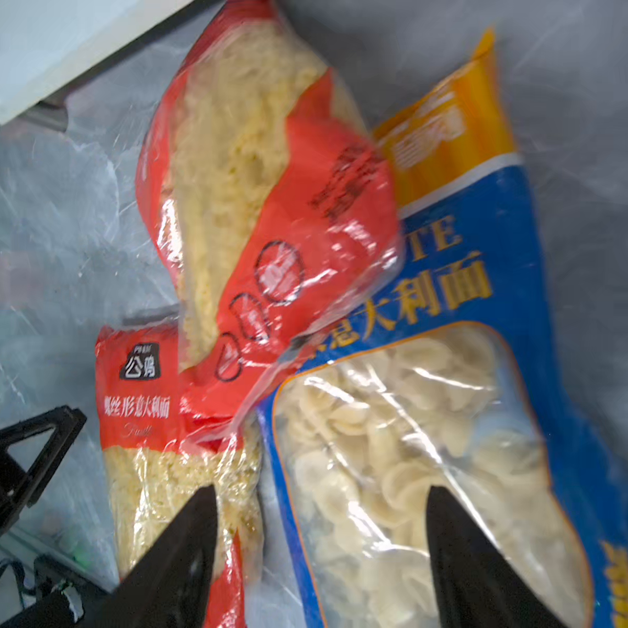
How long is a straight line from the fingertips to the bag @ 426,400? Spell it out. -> six centimetres
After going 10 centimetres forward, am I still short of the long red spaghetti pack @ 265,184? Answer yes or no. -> no
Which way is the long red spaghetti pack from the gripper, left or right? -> left
